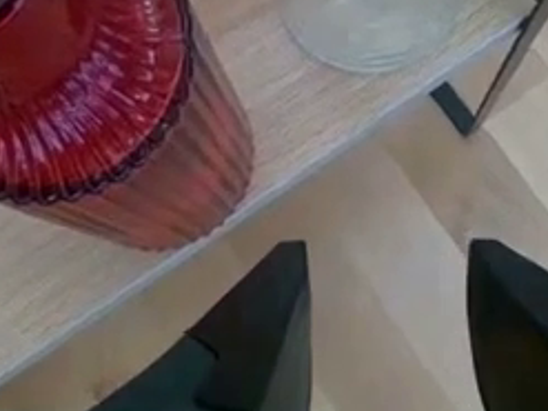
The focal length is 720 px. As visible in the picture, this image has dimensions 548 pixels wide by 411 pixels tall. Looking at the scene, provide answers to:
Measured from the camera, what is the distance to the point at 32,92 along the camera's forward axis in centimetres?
12.0

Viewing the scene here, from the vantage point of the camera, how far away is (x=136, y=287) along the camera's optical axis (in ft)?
0.756

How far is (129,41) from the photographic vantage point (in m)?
0.127

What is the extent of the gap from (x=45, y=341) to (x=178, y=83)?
120 millimetres

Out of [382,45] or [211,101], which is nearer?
[211,101]

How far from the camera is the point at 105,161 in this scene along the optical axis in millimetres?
134

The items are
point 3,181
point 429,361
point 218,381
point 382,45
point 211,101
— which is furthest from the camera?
point 429,361

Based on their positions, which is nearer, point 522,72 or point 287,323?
point 287,323

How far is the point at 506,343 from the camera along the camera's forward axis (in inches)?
3.24

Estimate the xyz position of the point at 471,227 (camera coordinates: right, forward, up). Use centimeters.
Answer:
(9.9, 35.9, -1.1)

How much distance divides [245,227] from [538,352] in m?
0.300

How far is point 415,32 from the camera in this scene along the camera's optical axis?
22.3 cm

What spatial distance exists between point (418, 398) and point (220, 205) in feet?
0.618

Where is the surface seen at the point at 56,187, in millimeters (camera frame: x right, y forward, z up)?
(-40, 135, 3)

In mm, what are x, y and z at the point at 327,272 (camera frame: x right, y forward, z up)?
(27, 363, -33)

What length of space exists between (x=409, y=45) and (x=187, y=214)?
90 millimetres

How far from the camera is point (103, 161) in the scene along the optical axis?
13.4 cm

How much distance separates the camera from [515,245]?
1.164ft

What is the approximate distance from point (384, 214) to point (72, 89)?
0.851ft

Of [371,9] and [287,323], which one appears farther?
[371,9]

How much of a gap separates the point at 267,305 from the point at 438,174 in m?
0.293

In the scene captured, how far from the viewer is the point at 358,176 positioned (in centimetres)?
37.0

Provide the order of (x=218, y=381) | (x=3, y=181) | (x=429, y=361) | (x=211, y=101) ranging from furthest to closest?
(x=429, y=361) → (x=211, y=101) → (x=3, y=181) → (x=218, y=381)
